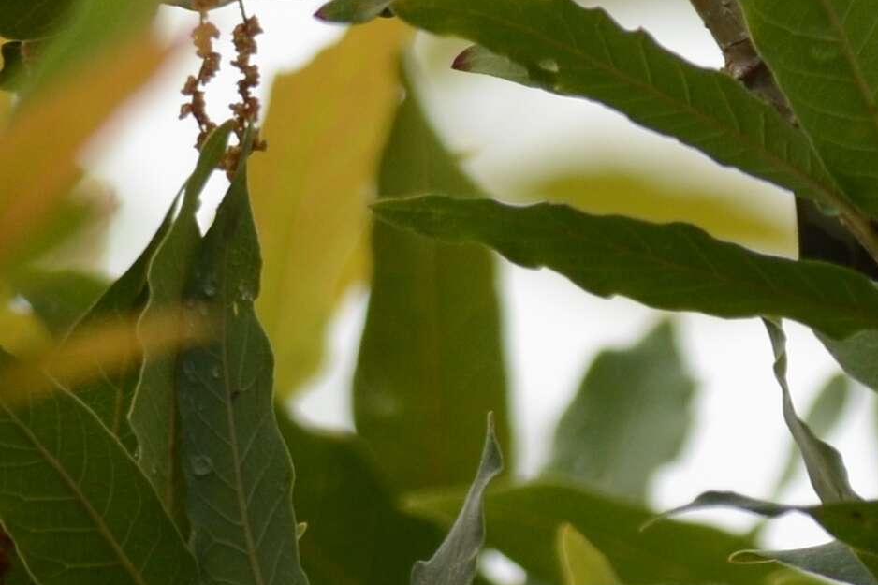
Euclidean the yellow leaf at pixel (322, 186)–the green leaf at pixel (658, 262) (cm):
7.0
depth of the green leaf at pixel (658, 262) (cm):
38.2
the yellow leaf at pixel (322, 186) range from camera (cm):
43.7
